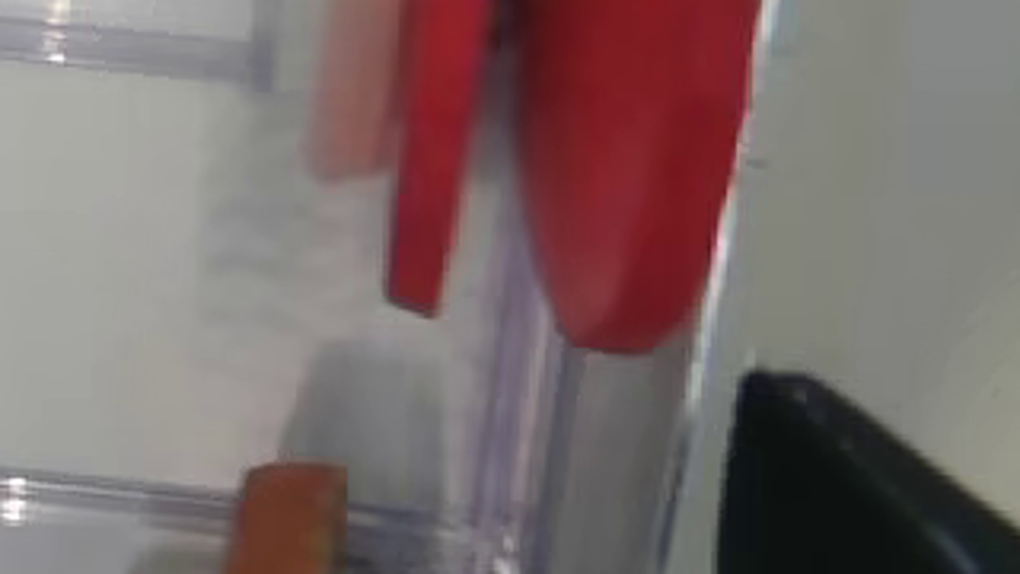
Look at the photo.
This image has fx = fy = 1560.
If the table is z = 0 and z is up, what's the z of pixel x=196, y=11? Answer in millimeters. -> 0 mm
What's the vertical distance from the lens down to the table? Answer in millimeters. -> 265 mm
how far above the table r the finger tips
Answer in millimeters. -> 153 mm
